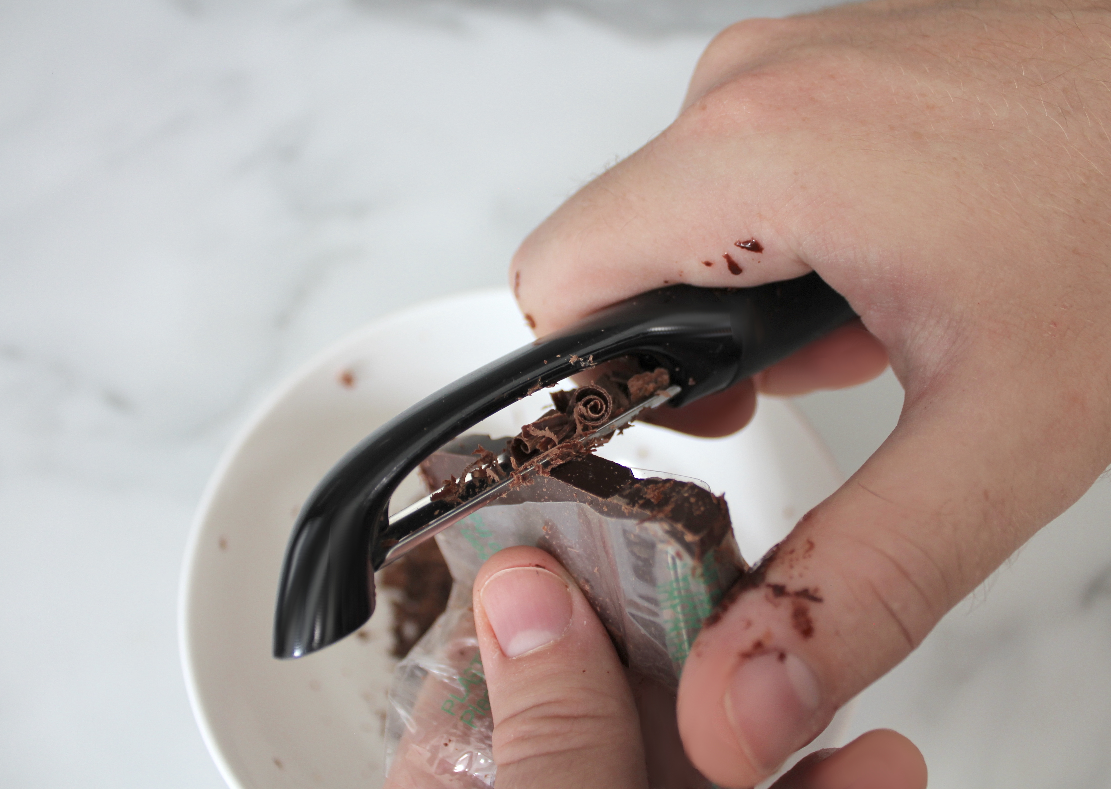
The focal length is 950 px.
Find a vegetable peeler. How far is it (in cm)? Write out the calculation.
Position in the image: (398, 447)
Edge pixels: (282, 571), (816, 274)
Span in the image = sqrt((816 - 282)^2 + (571 - 274)^2) = 611 px
Actual span: about 9.2 cm
Depth = focal length * actual span / span in the image = 950 * 9.2 / 611 = 14.3 cm
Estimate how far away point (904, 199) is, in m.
0.141
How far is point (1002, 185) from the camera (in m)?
0.139
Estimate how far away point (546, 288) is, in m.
0.185
